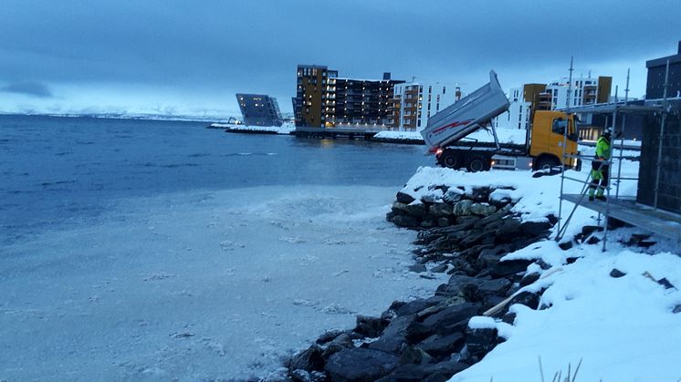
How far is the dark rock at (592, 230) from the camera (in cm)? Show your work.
Edge pixels: (581, 230), (602, 230)
Real size ≈ 36.6 cm
Size in the image = 602 − 581 = 21 px
Focal length ≈ 550 px
Depth = focal length × real size ÷ size in the image = 550 × 36.6 ÷ 21 = 958.6 cm
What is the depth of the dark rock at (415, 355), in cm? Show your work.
Edge pixels: (401, 355), (432, 358)
Real size ≈ 37.7 cm
Size in the image = √((432 − 401)² + (358 − 355)²) = 31 px
Depth = focal length × real size ÷ size in the image = 550 × 37.7 ÷ 31 = 668.9 cm
